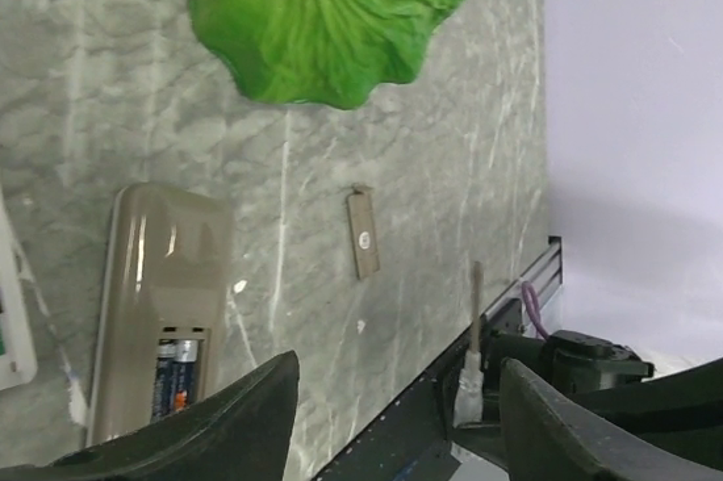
Please find the distance between the remote @ 158,277 and the gripper's fingertips. 10.7 centimeters
